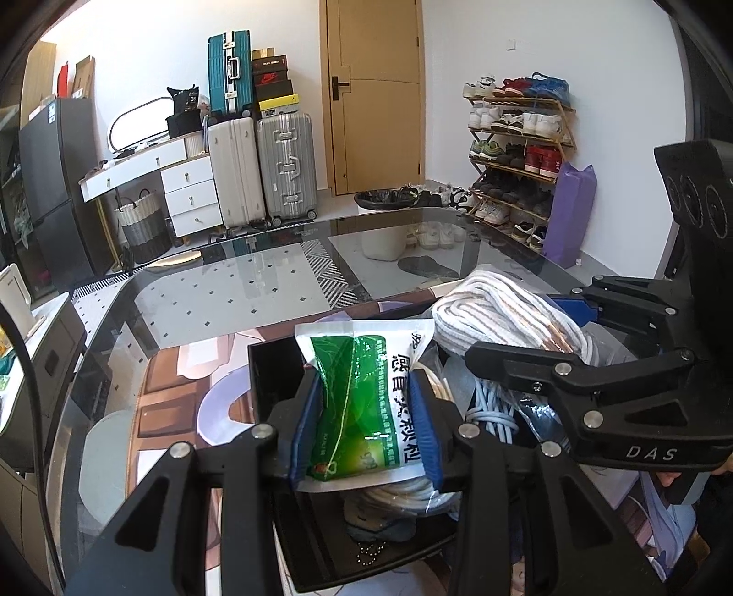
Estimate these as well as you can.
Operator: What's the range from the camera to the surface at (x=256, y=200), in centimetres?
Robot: Its depth is about 170.9 cm.
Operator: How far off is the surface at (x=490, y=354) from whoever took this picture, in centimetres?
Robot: It's 11.3 cm away.
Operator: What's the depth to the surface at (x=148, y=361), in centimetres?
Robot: Maybe 21.8 cm.
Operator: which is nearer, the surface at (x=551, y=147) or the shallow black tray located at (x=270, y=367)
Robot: Going with the shallow black tray located at (x=270, y=367).
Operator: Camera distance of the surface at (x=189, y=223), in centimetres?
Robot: Roughly 157.2 cm from the viewpoint.
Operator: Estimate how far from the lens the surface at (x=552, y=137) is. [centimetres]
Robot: About 97.5 cm.
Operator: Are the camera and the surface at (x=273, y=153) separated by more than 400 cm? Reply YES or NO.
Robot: NO.
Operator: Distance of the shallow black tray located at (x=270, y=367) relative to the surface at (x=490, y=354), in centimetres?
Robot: I'd say 11.0 cm.
